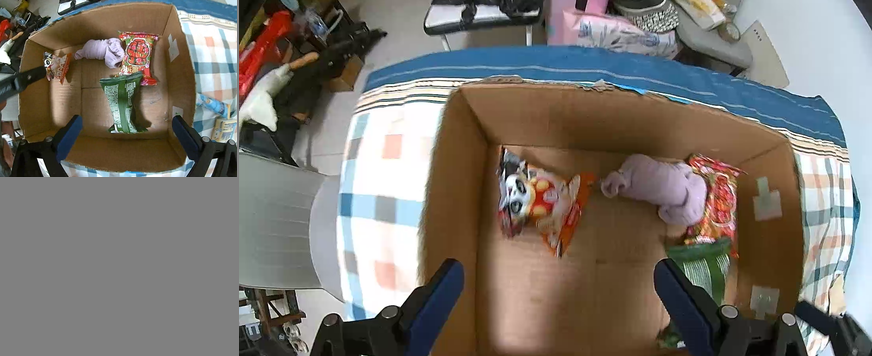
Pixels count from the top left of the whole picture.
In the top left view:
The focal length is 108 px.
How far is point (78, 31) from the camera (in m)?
0.193
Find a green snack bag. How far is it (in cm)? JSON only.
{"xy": [124, 102], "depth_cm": 17.3}
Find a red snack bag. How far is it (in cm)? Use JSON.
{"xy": [138, 55], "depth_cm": 19.8}
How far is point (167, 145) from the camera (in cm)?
17.3
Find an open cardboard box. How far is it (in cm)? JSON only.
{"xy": [182, 64], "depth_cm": 14.1}
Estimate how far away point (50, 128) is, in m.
0.239
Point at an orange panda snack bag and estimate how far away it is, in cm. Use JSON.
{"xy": [57, 67], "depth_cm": 21.0}
